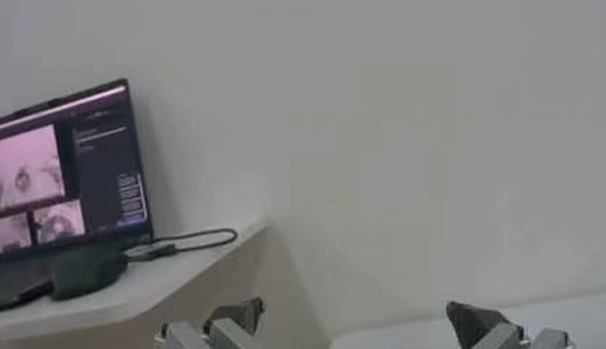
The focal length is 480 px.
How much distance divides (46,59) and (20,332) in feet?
1.771

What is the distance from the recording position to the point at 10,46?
2.797 feet

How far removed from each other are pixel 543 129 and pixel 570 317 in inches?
9.74

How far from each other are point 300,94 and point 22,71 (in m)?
0.500

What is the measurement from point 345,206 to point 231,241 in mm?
208

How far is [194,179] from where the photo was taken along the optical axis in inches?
30.64

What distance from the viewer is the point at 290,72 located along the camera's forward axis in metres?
0.710

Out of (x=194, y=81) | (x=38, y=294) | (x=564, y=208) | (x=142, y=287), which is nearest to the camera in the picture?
(x=142, y=287)

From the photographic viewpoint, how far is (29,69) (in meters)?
0.847

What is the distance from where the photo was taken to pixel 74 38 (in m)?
0.814

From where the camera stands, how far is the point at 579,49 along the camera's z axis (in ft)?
1.937

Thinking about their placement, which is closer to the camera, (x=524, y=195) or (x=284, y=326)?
(x=524, y=195)

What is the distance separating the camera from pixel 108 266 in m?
0.517

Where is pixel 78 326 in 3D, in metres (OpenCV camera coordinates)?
(-0.197, 0.134, 0.426)

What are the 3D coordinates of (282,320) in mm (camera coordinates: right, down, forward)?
(-33, 236, 760)

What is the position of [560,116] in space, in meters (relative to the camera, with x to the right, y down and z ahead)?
(0.342, -0.078, 0.606)

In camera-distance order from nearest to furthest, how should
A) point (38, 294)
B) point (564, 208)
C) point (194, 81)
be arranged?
point (38, 294) < point (564, 208) < point (194, 81)

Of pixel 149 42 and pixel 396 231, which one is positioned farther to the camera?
pixel 149 42

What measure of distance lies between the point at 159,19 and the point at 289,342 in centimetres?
55.0

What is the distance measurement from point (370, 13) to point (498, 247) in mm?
374

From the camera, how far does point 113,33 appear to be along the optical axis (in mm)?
792

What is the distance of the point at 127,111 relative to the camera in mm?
765

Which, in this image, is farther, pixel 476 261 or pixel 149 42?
pixel 149 42
